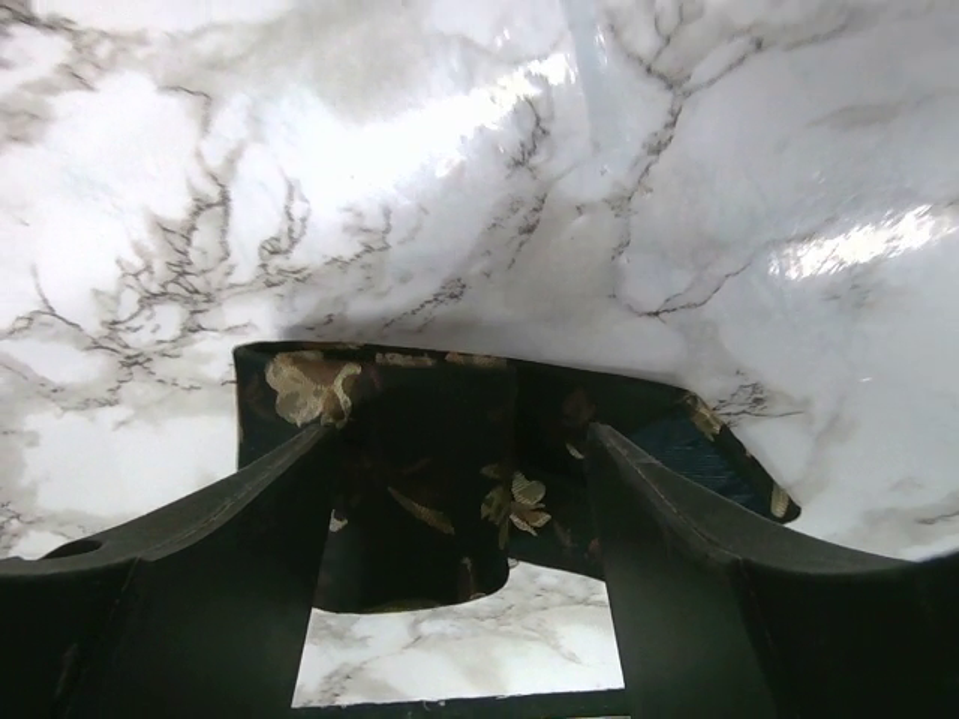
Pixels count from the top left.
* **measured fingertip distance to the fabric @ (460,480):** 15 mm
